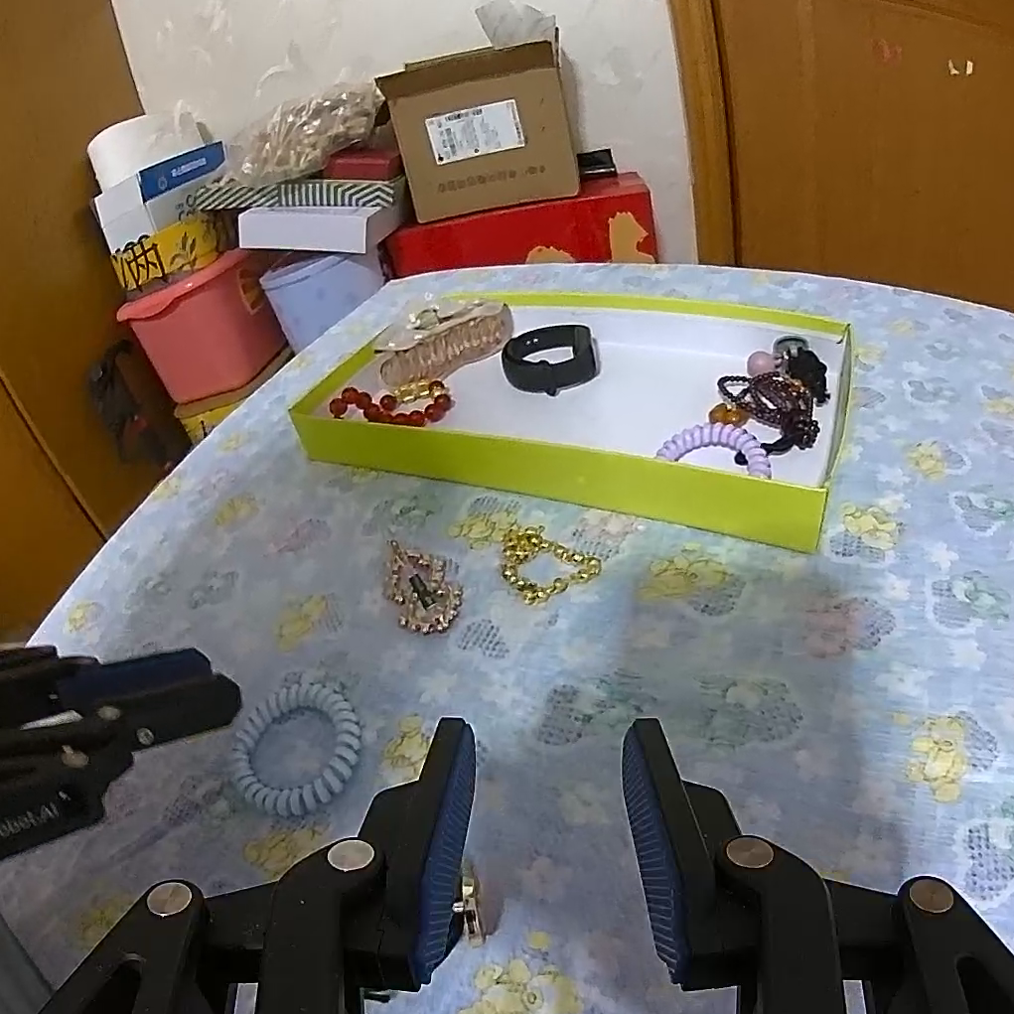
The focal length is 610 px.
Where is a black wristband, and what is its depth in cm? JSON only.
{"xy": [539, 377], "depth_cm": 31.9}
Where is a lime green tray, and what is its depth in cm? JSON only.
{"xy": [772, 512], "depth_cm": 21.7}
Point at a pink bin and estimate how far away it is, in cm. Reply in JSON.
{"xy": [209, 329], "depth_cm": 77.4}
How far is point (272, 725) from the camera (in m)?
0.21
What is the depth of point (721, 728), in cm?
18.4
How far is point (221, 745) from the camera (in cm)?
20.9
